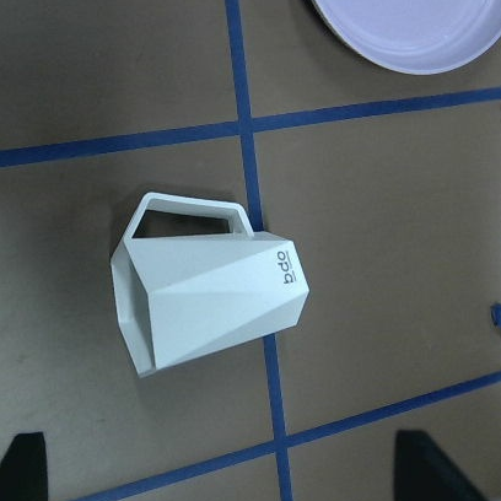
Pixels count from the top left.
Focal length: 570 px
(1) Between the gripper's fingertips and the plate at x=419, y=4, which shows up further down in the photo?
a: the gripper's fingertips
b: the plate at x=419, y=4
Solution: a
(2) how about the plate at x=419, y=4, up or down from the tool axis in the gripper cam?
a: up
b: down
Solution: a
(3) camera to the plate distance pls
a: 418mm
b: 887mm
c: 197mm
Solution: a
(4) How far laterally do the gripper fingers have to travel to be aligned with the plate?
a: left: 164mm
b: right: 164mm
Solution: b
